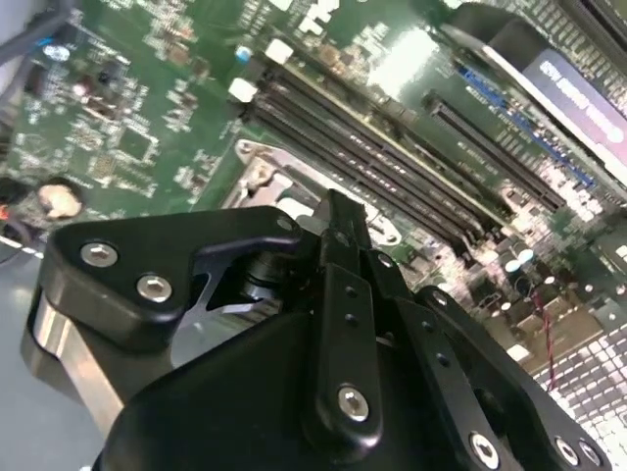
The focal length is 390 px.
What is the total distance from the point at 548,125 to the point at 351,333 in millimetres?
85

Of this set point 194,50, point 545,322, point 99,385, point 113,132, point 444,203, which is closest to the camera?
point 99,385

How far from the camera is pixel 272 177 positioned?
0.193 m

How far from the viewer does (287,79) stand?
167 mm

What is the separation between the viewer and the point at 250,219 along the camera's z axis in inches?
4.14

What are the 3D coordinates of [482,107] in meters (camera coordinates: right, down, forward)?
(0.078, -0.058, 0.177)

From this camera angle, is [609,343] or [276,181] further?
[609,343]

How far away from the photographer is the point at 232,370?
0.219 feet

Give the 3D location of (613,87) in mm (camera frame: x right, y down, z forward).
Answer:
(134, -65, 171)

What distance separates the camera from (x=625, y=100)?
174 millimetres

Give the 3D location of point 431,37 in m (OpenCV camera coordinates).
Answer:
(0.050, -0.082, 0.161)

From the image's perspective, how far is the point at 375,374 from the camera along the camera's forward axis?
72 millimetres

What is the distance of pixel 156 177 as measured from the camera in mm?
200

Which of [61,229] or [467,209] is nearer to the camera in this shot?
[61,229]

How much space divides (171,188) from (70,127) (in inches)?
2.14

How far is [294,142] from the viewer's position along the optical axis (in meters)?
0.186

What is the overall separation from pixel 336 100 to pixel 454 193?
0.257 feet

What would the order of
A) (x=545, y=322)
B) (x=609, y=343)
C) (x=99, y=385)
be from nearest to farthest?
(x=99, y=385)
(x=545, y=322)
(x=609, y=343)

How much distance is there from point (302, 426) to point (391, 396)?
0.073ft

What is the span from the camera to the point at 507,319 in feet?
0.810

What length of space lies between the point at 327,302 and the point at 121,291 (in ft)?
0.134

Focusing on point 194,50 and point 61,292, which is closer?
point 61,292

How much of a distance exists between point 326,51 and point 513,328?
0.648ft
